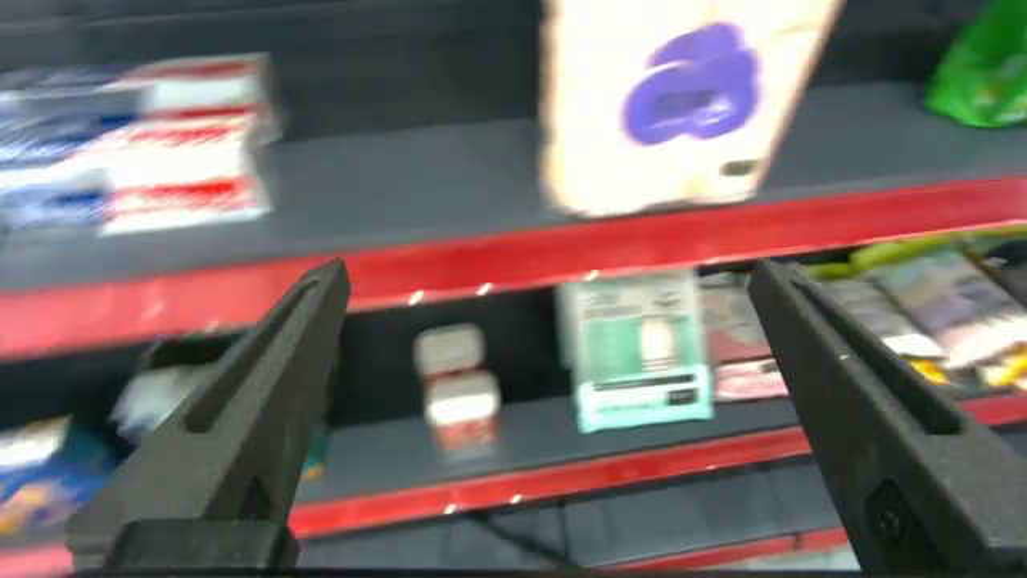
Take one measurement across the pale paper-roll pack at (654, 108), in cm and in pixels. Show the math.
Physical size: about 14.9 cm
Opposite edges: (541, 108), (793, 108)
Size in the image = 793 - 541 = 252 px
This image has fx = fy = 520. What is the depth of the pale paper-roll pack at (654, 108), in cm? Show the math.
Distance = focal length * physical size / size in the image = 520 * 14.9 / 252 = 30.7 cm
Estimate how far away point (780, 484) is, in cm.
97.0
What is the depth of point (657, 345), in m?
0.659
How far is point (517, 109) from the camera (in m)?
0.434
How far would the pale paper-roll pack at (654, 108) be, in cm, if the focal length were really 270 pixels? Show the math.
Distance = focal length * physical size / size in the image = 270 * 14.9 / 252 = 16.0 cm
